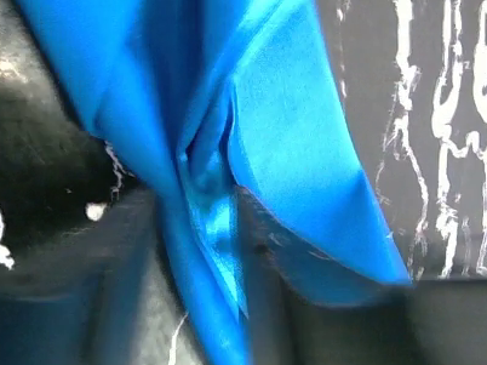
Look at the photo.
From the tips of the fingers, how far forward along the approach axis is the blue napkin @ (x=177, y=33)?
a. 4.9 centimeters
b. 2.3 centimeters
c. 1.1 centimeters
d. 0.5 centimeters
b. 2.3 centimeters

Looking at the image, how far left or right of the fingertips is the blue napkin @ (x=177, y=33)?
Left by 0.4 centimeters.

